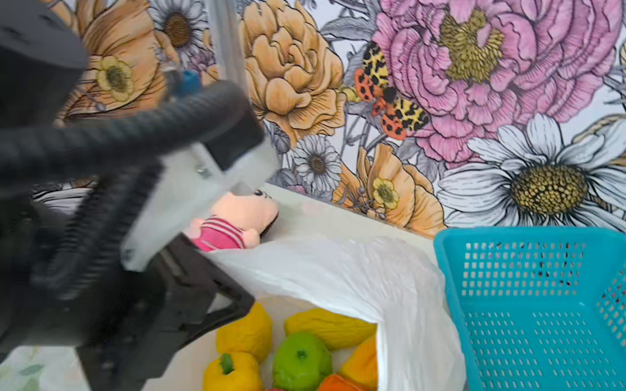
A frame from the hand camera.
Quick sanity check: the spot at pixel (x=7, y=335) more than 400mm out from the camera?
no
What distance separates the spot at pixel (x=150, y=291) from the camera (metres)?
0.184m
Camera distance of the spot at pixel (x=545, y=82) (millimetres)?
483mm
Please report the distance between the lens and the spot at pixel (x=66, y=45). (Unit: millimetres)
137mm
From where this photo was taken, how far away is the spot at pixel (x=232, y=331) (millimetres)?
440mm
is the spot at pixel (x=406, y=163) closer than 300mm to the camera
no
